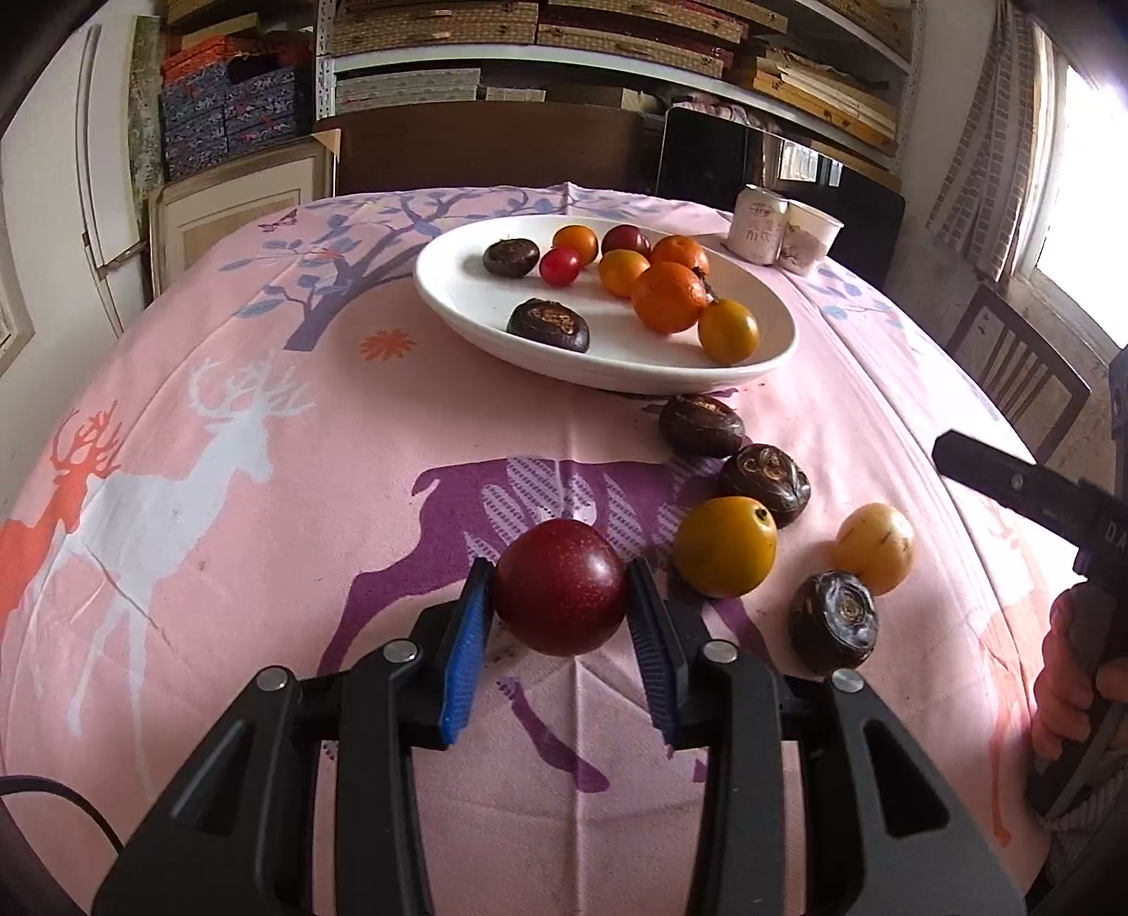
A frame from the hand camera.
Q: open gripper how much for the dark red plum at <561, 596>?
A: 3.5 cm
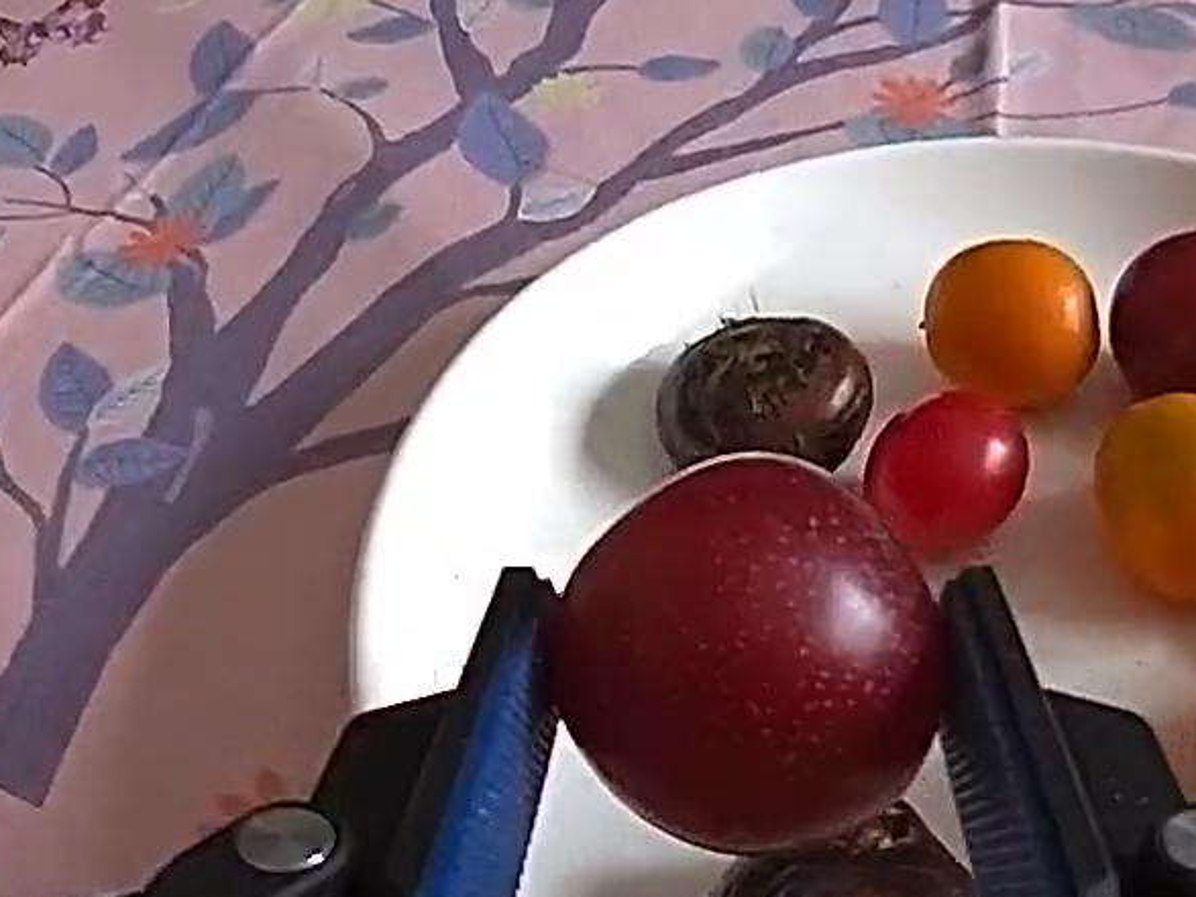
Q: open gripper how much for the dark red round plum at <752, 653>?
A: 3.5 cm
